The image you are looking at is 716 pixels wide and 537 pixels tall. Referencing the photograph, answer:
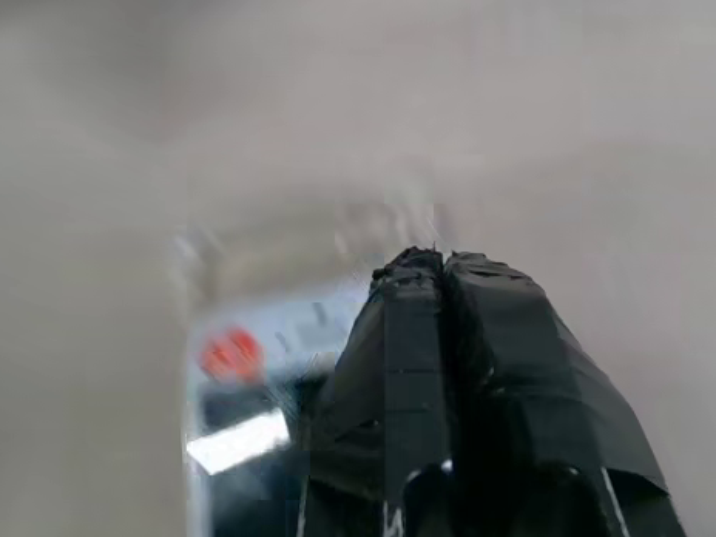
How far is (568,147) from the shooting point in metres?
0.138

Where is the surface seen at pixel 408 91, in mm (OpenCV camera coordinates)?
(13, -44, 150)

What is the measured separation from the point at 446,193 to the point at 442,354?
0.077m

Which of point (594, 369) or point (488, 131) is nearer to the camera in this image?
point (594, 369)

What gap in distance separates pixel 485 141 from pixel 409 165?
1.9 centimetres

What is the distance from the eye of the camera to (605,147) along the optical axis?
0.137 m

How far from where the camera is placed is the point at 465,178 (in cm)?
13.9

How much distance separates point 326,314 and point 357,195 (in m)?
0.029

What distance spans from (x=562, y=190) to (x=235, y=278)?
2.99 inches

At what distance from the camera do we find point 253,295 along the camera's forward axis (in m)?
0.135

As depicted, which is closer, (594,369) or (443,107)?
(594,369)

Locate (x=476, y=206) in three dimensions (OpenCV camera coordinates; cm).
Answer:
(2.7, -1.4, 13.6)

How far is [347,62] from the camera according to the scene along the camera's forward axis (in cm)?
15.6

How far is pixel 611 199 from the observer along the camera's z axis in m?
0.132

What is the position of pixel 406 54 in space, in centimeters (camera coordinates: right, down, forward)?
(1.3, -5.5, 15.4)

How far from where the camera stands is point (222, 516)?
0.377 feet

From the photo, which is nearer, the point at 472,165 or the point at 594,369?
the point at 594,369

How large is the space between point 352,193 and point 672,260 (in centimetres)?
7.1

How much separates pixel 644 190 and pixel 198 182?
103 mm

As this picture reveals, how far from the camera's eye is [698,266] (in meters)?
0.123

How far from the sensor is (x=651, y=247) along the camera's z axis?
12.6 centimetres
